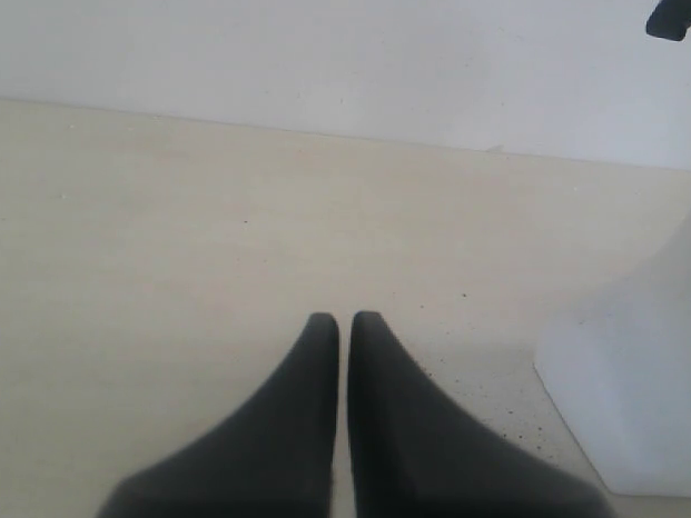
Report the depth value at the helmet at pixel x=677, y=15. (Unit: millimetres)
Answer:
261
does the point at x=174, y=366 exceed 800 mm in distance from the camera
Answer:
no
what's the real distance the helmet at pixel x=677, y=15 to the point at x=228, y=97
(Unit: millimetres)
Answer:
474
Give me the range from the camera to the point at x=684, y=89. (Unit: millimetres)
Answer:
688
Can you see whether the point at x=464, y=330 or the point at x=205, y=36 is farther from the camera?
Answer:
point at x=205, y=36
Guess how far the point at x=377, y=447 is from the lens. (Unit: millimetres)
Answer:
71
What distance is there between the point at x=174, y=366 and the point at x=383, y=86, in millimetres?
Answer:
431
